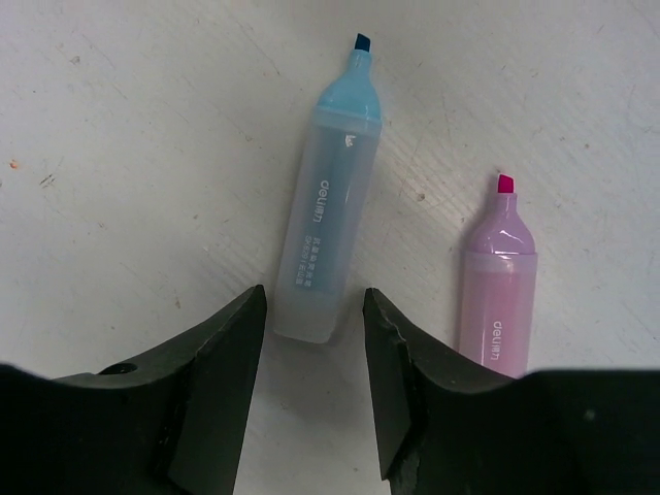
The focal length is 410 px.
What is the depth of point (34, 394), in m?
0.04
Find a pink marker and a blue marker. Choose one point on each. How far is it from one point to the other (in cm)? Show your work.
Pink marker: pixel (500, 257), depth ≈ 13.4 cm
Blue marker: pixel (344, 133), depth ≈ 13.0 cm
Gap in the image plane ≈ 6.6 cm
Depth gap = 13.4 − 13.0 = 0.4 cm
Straight-line distance = √(gap in the image plane² + depth gap²) = √(6.6² + 0.4²) = 6.6 cm
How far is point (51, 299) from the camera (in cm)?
15.8
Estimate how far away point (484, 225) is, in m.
0.14
